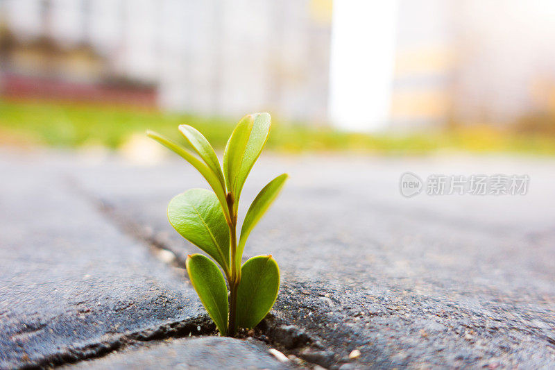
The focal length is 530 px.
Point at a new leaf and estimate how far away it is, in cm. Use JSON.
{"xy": [244, 150], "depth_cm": 13.5}
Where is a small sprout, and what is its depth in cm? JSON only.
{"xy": [222, 223], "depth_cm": 14.5}
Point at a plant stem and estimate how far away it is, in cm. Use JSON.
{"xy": [233, 268], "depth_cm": 14.2}
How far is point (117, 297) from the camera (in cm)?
16.1
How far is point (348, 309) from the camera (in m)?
0.156
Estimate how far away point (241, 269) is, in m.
0.148
